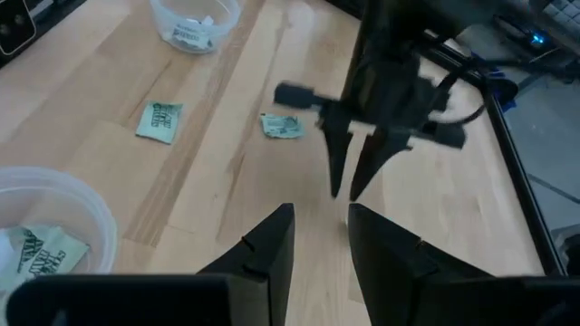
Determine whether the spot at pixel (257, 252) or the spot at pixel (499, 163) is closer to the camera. the spot at pixel (257, 252)
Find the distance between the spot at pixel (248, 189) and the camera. around 30.6 centimetres
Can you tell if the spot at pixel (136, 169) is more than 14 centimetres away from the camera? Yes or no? yes
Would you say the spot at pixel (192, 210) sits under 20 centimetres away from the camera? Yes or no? no
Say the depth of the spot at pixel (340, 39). around 54.4 centimetres
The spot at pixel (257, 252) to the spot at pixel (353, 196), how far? around 24.4 centimetres
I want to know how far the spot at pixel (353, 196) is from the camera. around 30.1 centimetres
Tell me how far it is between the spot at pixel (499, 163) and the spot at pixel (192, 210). around 57.4 centimetres
